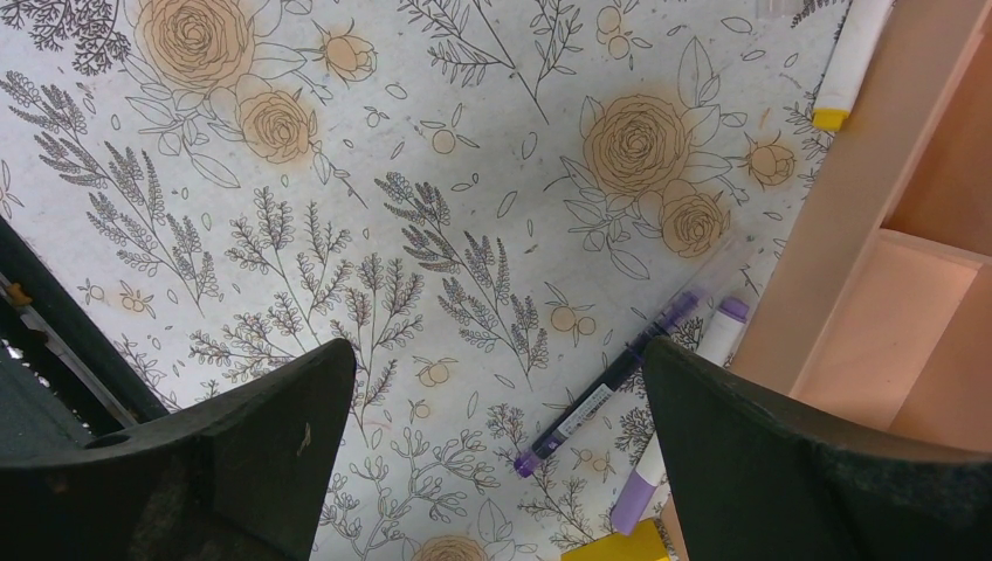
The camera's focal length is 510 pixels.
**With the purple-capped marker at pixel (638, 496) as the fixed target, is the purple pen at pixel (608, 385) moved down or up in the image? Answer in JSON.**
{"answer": "down"}

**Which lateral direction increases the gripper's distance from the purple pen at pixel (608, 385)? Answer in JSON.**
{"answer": "left"}

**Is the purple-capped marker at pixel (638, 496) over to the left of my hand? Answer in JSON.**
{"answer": false}

